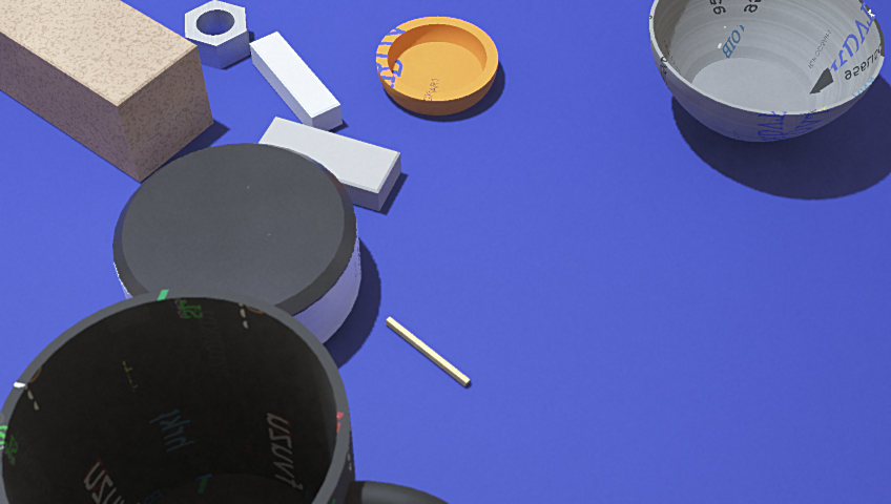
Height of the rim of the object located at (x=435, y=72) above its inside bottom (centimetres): 0.9
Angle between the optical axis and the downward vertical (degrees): 38
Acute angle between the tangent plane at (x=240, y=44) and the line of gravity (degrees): 0
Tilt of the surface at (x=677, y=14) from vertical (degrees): 26
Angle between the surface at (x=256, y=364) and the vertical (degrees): 2
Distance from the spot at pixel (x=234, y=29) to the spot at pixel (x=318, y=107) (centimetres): 5.9
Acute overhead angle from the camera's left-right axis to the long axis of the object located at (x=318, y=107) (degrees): 56
